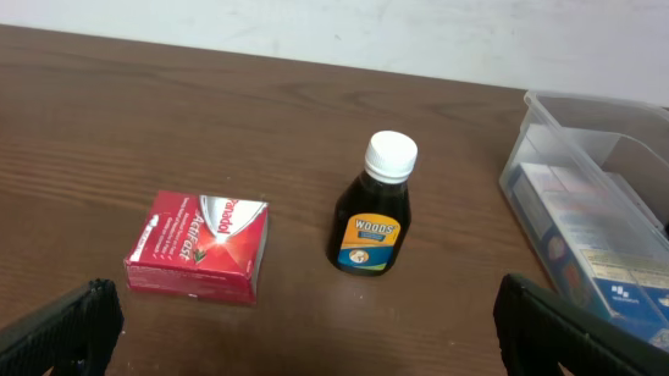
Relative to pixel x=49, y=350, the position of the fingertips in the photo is higher.
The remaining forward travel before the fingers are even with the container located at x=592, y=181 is 0.171 m.
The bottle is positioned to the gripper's right.
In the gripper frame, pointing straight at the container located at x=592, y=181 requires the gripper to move down.
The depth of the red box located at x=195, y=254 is 0.261 m.
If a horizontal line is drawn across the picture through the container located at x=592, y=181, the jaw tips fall below it.
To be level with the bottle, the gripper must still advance 0.148 m.
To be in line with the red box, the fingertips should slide 0.067 m to the left.
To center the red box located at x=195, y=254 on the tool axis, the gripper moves 0.067 m to the left and 0.100 m down.
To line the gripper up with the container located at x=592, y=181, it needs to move 0.208 m to the right.
